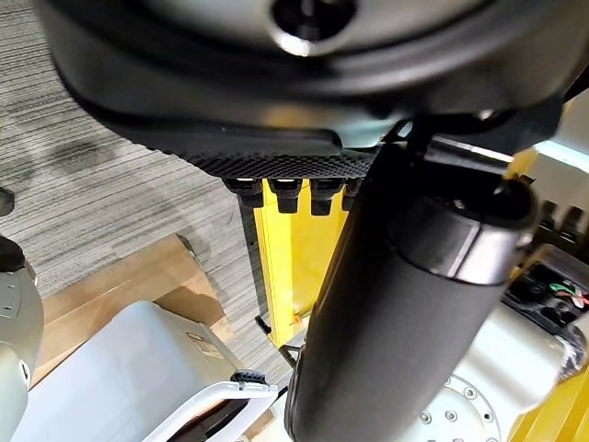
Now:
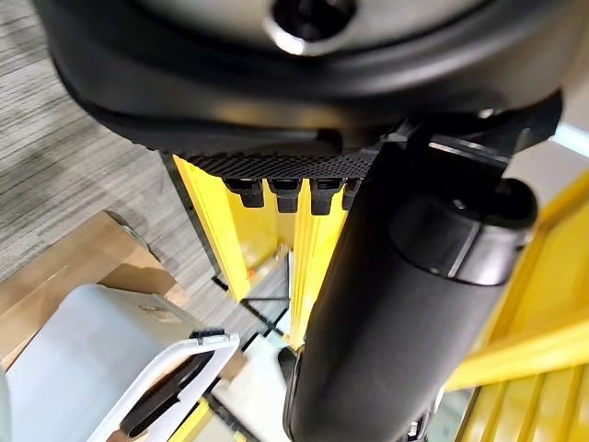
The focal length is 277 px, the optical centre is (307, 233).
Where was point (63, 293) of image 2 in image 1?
[119, 306]
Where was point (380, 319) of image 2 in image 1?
on the gripper
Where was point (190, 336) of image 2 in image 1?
[232, 377]
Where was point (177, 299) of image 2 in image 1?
[221, 333]
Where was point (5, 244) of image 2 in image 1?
[82, 251]
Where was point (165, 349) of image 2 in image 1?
[204, 387]
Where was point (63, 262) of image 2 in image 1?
[127, 276]
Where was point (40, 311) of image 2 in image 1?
[94, 321]
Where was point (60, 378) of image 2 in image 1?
[94, 397]
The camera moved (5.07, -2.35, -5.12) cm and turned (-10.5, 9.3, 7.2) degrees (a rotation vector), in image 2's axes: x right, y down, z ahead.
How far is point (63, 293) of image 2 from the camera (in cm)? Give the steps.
Same point in image 1: (119, 306)
Lens distortion: small
Without the rotation = (119, 306) rotated by (10.5, -9.3, -7.2) degrees = (64, 287)
Disparity in y = 287 - 293 = -6 px, too small to triangulate
Estimated depth ≈ 69.9 cm
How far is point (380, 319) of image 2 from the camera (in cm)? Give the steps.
Same point in image 1: it moves with the camera, so can't triangulate
Estimated depth ≈ 5.7 cm
